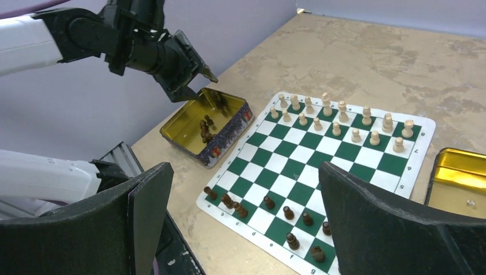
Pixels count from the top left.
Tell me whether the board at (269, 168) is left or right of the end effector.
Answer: right
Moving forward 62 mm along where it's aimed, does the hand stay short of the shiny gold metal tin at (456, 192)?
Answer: Yes.
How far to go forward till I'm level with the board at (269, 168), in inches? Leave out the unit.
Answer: 7.2
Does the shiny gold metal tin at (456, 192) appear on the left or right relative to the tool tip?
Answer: right
